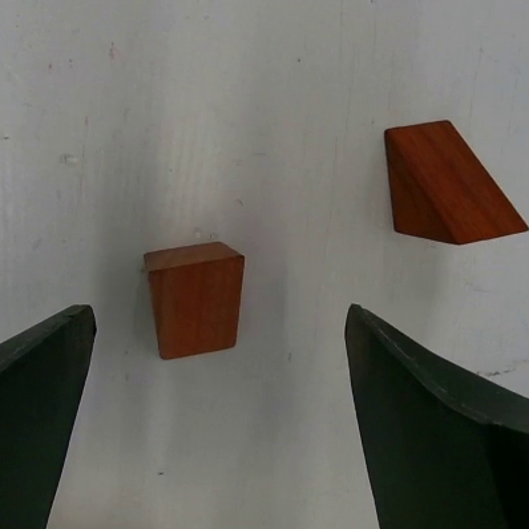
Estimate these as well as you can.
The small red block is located 2.2 centimetres from the end effector's fingertips.
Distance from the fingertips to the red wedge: 10.1 centimetres.
